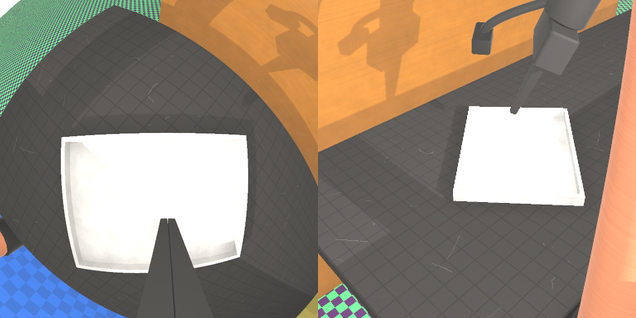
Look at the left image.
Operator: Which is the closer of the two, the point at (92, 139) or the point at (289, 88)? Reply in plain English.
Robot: the point at (92, 139)
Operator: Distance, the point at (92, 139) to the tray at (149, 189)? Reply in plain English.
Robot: Straight line: 10.8cm.
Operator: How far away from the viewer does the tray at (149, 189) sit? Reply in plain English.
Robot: Looks like 21.5cm.
